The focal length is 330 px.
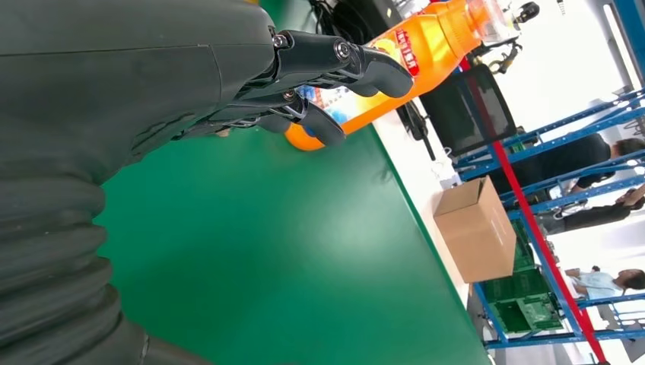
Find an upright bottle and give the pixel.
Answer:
(426,53)

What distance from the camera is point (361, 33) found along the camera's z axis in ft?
2.43
